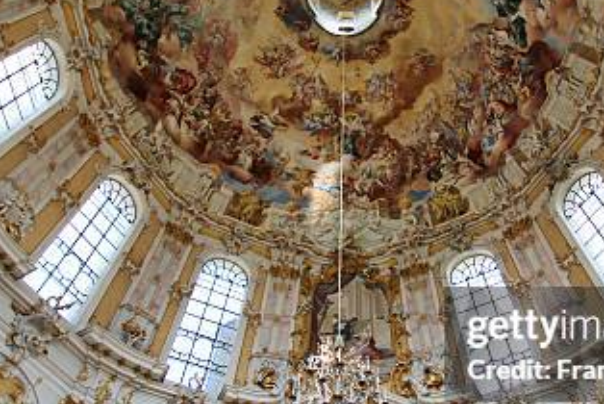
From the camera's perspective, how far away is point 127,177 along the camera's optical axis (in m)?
16.4

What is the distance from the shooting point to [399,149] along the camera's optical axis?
65.8 ft

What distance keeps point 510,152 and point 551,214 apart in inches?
90.2

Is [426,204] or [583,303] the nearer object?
[583,303]

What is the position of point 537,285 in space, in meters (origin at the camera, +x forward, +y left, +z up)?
(15.26, -5.28, -1.87)

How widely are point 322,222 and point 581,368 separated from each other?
26.9 ft

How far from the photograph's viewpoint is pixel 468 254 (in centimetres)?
1717

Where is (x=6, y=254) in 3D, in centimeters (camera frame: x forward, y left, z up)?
(1211, 501, -91)

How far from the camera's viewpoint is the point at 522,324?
14908 mm

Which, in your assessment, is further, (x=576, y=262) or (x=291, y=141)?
(x=291, y=141)

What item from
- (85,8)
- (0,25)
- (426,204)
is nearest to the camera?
(0,25)

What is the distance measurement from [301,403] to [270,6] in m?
13.8

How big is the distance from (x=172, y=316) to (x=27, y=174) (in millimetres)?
4185

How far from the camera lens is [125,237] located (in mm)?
15729

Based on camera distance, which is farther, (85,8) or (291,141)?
(291,141)

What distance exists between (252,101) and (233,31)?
6.61 ft

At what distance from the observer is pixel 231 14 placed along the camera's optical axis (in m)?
19.9

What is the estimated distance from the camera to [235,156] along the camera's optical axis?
63.1 feet

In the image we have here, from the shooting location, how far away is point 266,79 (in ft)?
67.3

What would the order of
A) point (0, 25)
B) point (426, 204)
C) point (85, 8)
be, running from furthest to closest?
point (426, 204) → point (85, 8) → point (0, 25)

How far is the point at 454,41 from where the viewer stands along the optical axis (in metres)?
19.6

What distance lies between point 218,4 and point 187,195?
5710 millimetres

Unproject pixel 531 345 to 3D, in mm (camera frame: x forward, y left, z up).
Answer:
(14399, -4867, -3029)
